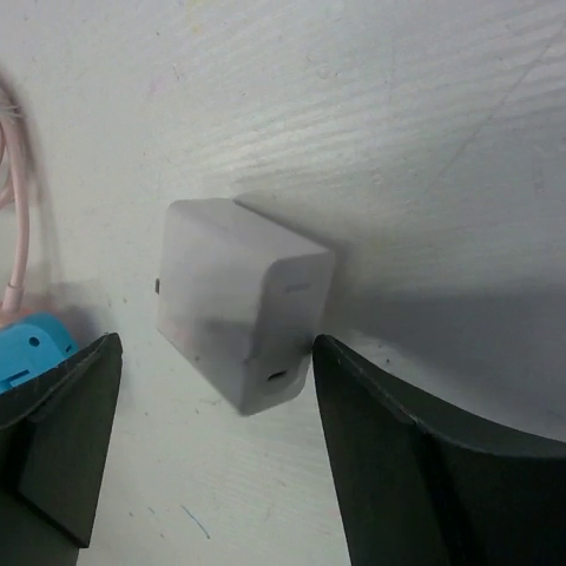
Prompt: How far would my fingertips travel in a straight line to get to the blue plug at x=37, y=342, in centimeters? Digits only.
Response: 14.2

